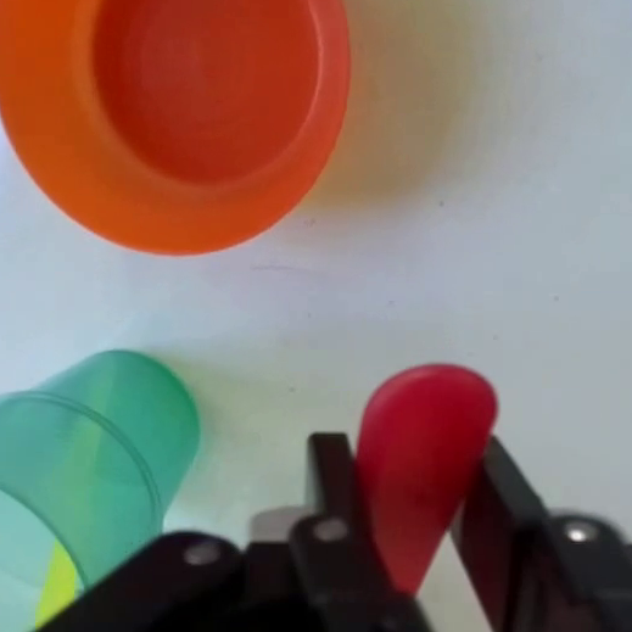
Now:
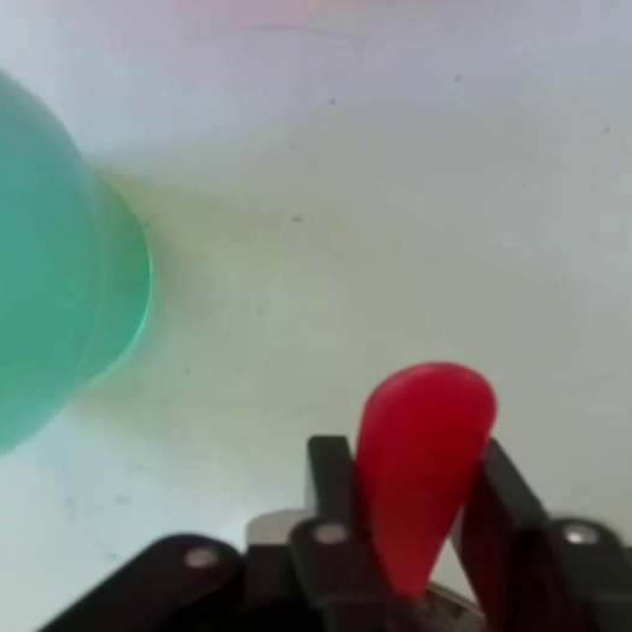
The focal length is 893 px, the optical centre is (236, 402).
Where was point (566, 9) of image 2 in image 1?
[462, 255]
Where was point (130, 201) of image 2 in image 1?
[180, 376]
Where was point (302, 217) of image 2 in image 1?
[294, 387]
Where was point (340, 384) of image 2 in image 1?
hidden
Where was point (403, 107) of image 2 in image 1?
[356, 318]
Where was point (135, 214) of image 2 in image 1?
[184, 384]
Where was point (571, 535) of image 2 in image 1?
on the gripper
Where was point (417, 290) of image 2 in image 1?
hidden
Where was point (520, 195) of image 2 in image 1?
hidden
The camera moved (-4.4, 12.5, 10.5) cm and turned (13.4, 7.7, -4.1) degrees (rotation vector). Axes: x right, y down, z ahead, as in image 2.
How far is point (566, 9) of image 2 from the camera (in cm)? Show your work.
Match in image 1: (462, 255)
Lens distortion: small
Without the rotation = (462, 255) rotated by (-13.4, -7.7, 4.1) degrees = (338, 478)
Parallax in y = 478 - 9 = 469 px
Pixels from centre = 478 - 402 = 76 px
Depth = (focal length * move down - pixels from centre * move ahead) / parallax = (893 * 12.5 - 76 * 10.5) / 469 = (11162.5 - 798) / 469 = 10364.5 / 469 = 22.1 cm
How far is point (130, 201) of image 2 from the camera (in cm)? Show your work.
Match in image 1: (180, 376)
Lens distortion: small
Without the rotation = (180, 376) rotated by (-13.4, -7.7, 4.1) degrees = (49, 580)
Parallax in y = 580 - 201 = 379 px
Pixels from centre = 580 - 402 = 178 px
Depth = (focal length * move down - pixels from centre * move ahead) / parallax = (893 * 12.5 - 178 * 10.5) / 379 = (11162.5 - 1869) / 379 = 9293.5 / 379 = 24.5 cm
